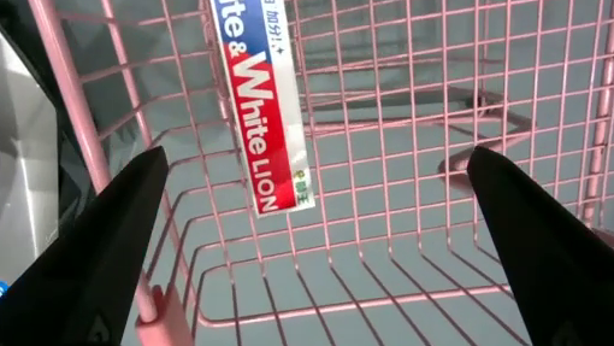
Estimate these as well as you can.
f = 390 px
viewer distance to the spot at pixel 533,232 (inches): 3.8
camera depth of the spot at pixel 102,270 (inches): 3.2
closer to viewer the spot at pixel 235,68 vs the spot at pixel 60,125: spot at pixel 235,68
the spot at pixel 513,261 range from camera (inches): 4.2
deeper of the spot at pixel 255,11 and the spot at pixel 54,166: spot at pixel 54,166
